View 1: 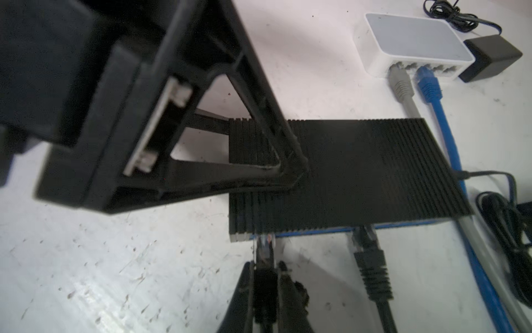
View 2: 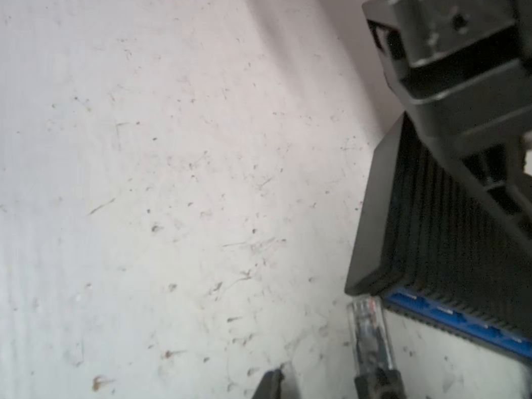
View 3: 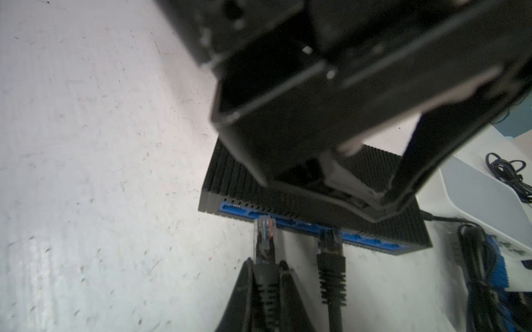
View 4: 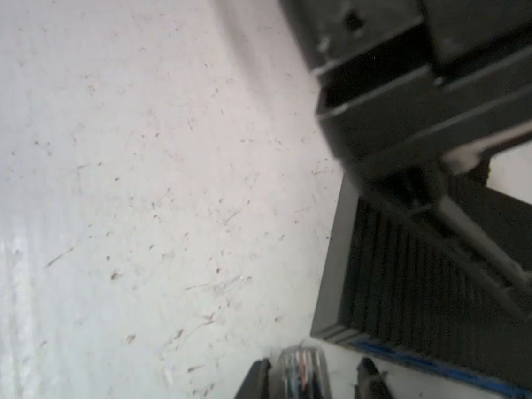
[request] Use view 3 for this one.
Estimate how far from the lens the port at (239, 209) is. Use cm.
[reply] 10.1
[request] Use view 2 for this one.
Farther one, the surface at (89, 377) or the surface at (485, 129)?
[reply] surface at (89, 377)
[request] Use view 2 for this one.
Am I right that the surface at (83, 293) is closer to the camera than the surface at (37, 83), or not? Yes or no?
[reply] yes
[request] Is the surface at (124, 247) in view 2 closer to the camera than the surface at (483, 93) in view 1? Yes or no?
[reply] yes
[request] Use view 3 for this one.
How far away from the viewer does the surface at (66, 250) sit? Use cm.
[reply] 8.2
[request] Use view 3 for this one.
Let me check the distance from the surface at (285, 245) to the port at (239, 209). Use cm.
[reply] 3.7
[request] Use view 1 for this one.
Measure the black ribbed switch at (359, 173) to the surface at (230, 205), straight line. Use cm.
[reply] 8.0
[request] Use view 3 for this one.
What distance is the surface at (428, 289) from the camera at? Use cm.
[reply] 12.9
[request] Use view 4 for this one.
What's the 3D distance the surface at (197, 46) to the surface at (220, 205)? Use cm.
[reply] 8.2
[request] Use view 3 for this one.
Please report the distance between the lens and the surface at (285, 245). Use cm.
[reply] 11.3
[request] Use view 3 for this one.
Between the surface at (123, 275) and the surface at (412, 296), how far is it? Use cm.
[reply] 16.9
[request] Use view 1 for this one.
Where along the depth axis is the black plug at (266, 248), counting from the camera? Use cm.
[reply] 9.5
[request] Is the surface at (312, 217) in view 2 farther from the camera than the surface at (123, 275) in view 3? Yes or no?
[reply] yes
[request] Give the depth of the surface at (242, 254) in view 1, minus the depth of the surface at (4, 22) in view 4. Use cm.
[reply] -4.3
